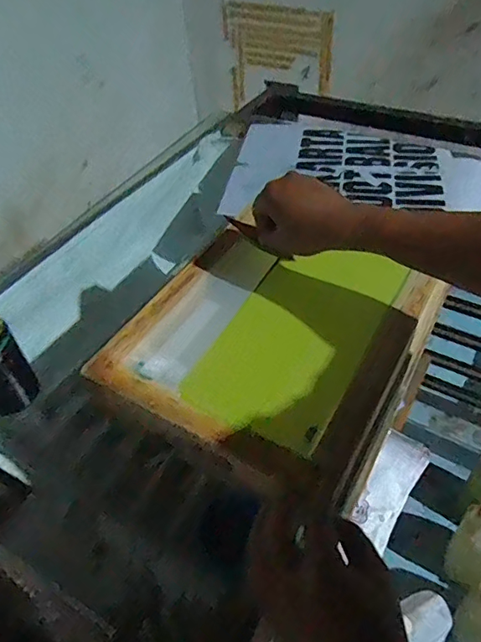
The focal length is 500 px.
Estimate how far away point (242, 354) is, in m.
0.493
